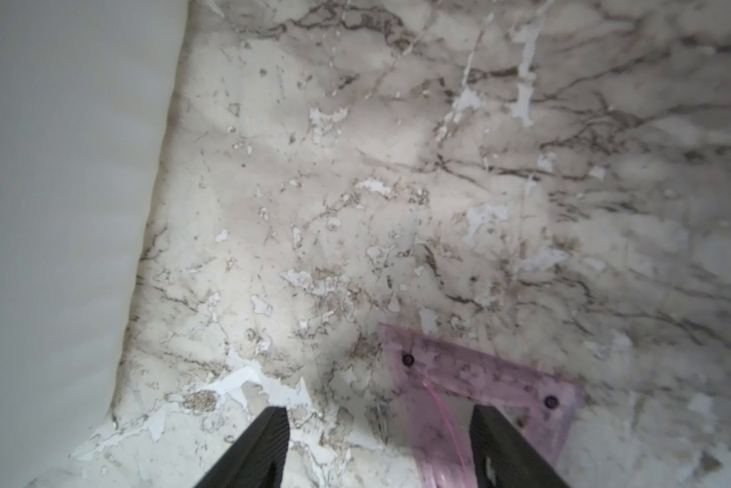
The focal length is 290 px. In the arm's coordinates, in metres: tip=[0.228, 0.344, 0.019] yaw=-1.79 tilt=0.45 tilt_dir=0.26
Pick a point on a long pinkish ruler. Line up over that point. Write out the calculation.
Long pinkish ruler: at (432, 366)
Going straight down, the gripper lands at: (381, 405)
Gap right in the picture ≈ 0.018 m
Gap up in the picture ≈ 0.016 m
Picture right, in the arm's axes = (cos(yaw), sin(yaw)) = (cos(-1.79), sin(-1.79)) = (-0.217, -0.976)
Picture up, in the arm's axes = (-sin(yaw), cos(yaw)) = (0.976, -0.217)
Move = gap right * picture right + gap up * picture up = 0.018 * (-0.217, -0.976) + 0.016 * (0.976, -0.217) = (0.012, -0.021) m
Goal = tip + move = (0.228, 0.344) + (0.012, -0.021) = (0.240, 0.323) m
Distance to move = sqrt(0.012^2 + (-0.021)^2) = 0.024 m
Already lined up (within 0.02 m)? 0.024 >= 0.02, so no
